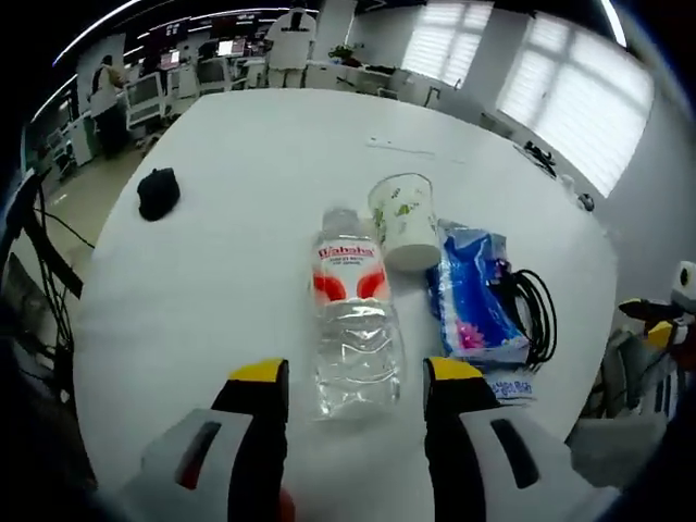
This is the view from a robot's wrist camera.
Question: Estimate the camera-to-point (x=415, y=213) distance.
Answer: 192 mm

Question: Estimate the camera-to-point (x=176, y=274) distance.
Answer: 166 mm

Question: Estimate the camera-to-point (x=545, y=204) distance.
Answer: 517 mm

